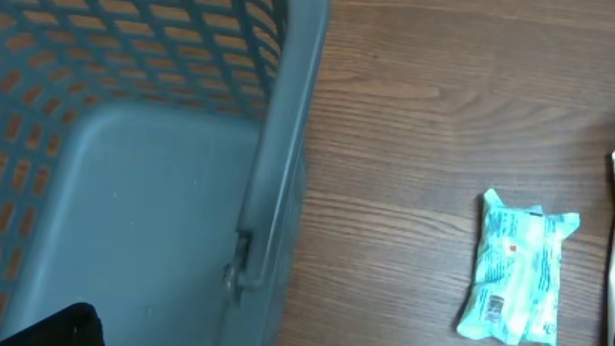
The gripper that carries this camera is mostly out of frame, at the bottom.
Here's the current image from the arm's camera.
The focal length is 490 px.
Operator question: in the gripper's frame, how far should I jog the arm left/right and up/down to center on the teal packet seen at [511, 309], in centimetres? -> right 13 cm, down 21 cm
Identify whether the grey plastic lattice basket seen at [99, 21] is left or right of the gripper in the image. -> left
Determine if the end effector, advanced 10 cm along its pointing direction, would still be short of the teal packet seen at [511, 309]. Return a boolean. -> true
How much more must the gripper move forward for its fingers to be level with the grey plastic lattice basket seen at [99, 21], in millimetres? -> 264 mm
